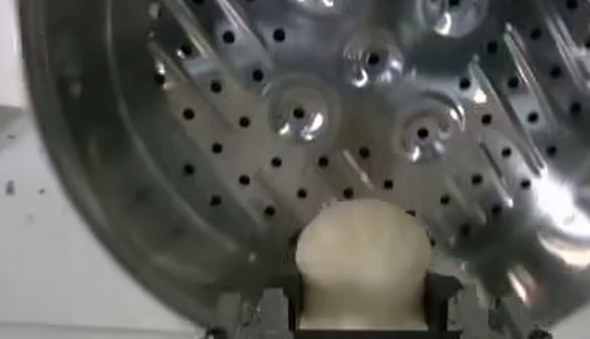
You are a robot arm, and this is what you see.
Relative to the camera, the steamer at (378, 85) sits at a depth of 26.9 cm.
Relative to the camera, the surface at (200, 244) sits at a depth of 27.6 cm.
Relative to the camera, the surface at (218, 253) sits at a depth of 27.7 cm.
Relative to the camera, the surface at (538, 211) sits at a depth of 27.9 cm.
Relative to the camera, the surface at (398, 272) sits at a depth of 21.2 cm.
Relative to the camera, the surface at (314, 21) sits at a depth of 26.0 cm.
